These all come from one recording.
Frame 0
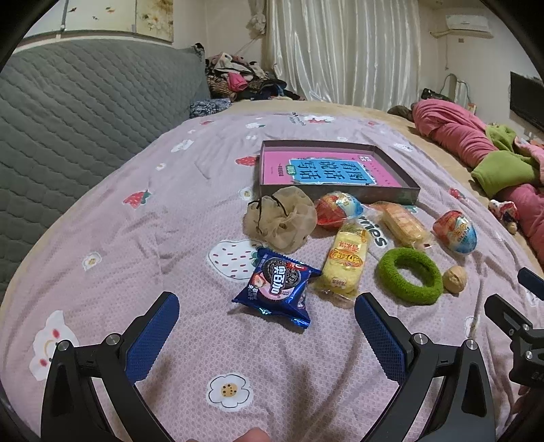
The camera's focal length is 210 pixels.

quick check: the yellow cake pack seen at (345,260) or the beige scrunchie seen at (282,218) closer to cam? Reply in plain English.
Of the yellow cake pack seen at (345,260) and the beige scrunchie seen at (282,218), the one in front from the camera's view is the yellow cake pack.
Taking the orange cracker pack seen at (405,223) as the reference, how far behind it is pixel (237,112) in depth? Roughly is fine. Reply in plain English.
From the camera, pixel (237,112) is more distant than the orange cracker pack seen at (405,223) by 83 cm.
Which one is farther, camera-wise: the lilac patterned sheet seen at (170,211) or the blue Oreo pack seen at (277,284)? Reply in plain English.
When the lilac patterned sheet seen at (170,211) and the blue Oreo pack seen at (277,284) are compared by camera distance, the farther is the lilac patterned sheet.
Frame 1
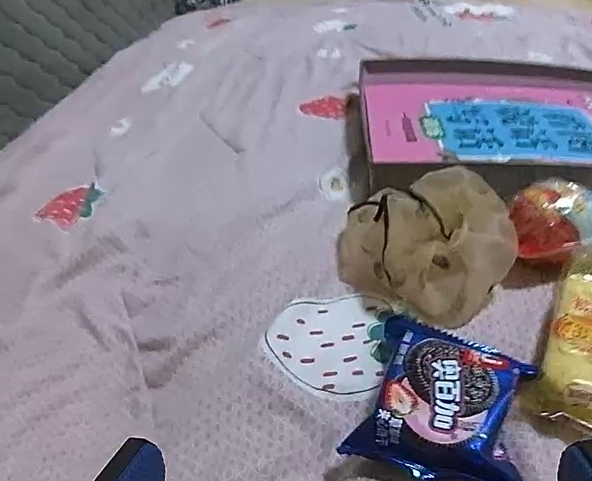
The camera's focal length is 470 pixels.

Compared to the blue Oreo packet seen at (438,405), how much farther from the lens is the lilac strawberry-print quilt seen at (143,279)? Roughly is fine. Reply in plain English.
The depth gap between the blue Oreo packet seen at (438,405) and the farther lilac strawberry-print quilt seen at (143,279) is 11 cm.
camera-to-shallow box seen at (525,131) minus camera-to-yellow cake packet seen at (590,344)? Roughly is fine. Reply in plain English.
Depth-wise, the shallow box seen at (525,131) exceeds the yellow cake packet seen at (590,344) by 21 cm.
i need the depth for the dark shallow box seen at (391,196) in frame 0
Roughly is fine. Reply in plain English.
Measured from the camera, the dark shallow box seen at (391,196) in frame 0 is 33 cm away.
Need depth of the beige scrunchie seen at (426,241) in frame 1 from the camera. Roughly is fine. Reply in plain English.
The beige scrunchie seen at (426,241) in frame 1 is at a depth of 22 cm.
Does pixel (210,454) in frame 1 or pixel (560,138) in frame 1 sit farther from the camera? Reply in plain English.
Of pixel (210,454) in frame 1 and pixel (560,138) in frame 1, the one sitting further away is pixel (560,138) in frame 1.
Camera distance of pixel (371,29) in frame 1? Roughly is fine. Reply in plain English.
The z-distance from the camera to pixel (371,29) in frame 1 is 66 cm.
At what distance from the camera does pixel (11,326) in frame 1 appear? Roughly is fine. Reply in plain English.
The range from the camera to pixel (11,326) in frame 1 is 25 cm.
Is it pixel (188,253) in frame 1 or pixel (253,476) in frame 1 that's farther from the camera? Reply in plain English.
Of pixel (188,253) in frame 1 and pixel (253,476) in frame 1, the one sitting further away is pixel (188,253) in frame 1.
